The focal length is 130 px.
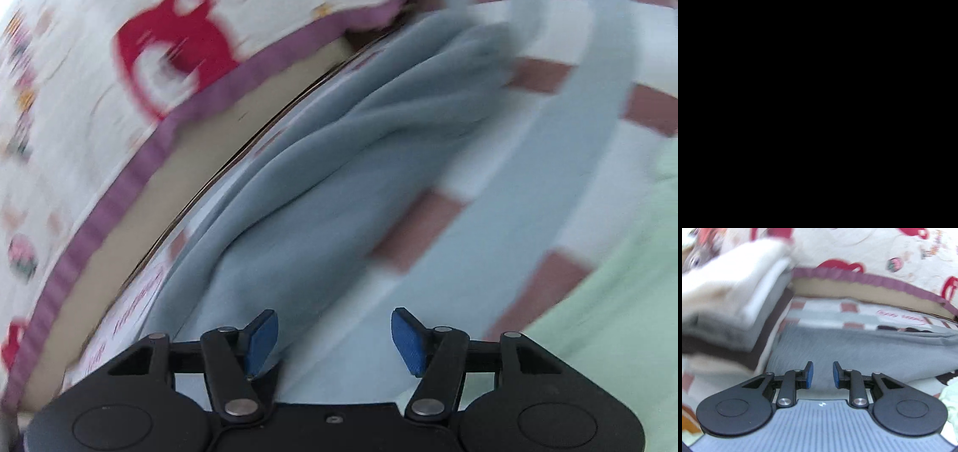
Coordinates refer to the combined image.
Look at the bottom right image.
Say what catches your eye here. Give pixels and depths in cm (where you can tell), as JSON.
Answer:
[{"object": "bear-print quilt", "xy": [880, 250], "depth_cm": 39.2}, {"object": "grey garment", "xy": [863, 348]}]

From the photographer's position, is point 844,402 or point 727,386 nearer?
point 844,402

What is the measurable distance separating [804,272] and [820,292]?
113mm

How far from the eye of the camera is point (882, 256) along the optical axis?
407 millimetres

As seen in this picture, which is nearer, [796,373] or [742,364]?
[796,373]

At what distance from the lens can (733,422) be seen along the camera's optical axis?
0.04m

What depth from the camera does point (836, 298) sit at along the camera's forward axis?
53.3 cm

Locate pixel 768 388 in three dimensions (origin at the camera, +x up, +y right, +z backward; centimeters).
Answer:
(-3.7, -3.7, -8.0)

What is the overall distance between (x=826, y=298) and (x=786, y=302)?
20.7cm

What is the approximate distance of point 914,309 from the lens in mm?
540

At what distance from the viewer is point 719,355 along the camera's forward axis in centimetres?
17.9

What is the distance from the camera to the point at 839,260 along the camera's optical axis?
0.43 metres

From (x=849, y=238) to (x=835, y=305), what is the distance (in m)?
0.28

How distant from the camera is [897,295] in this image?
1.659 feet

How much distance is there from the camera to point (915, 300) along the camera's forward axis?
507 millimetres

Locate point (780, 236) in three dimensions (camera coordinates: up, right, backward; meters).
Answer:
(0.385, -0.158, -0.375)

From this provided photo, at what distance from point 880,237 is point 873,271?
6.14 inches
